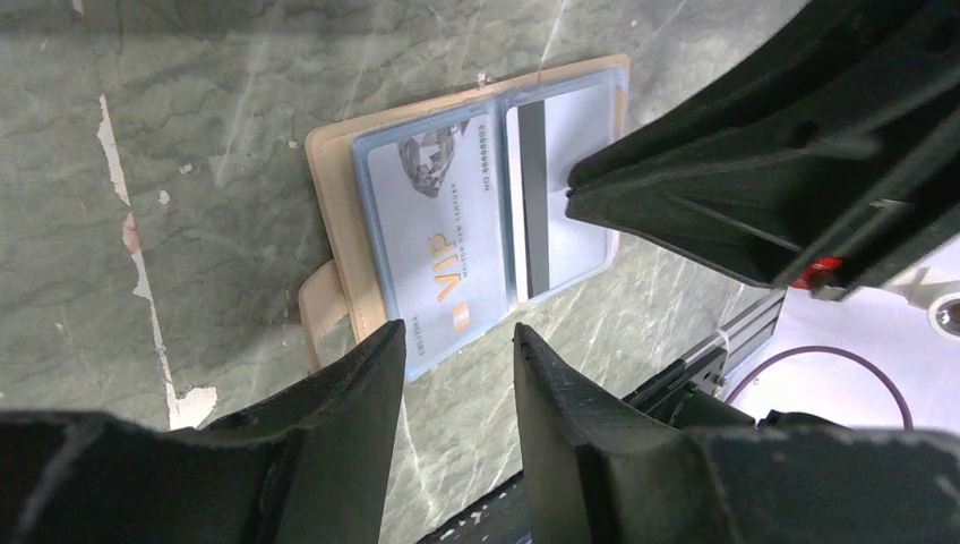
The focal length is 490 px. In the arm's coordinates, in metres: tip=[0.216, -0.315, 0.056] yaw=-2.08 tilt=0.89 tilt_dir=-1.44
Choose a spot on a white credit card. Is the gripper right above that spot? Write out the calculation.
White credit card: at (431, 192)
Going straight down, the gripper lands at: (388, 293)
Gap right in the picture ≈ 0.019 m
Gap up in the picture ≈ 0.034 m
Picture right, in the arm's axes = (cos(yaw), sin(yaw)) = (cos(-2.08), sin(-2.08)) = (-0.487, -0.873)
Picture up, in the arm's axes = (-sin(yaw), cos(yaw)) = (0.873, -0.487)
Move = gap right * picture right + gap up * picture up = 0.019 * (-0.487, -0.873) + 0.034 * (0.873, -0.487) = (0.020, -0.033) m
New position = tip + move = (0.216, -0.315) + (0.020, -0.033) = (0.236, -0.348) m
Distance to move = sqrt(0.020^2 + (-0.033)^2) = 0.039 m
Lined up (within 0.02 m)? 0.039 >= 0.02, so no
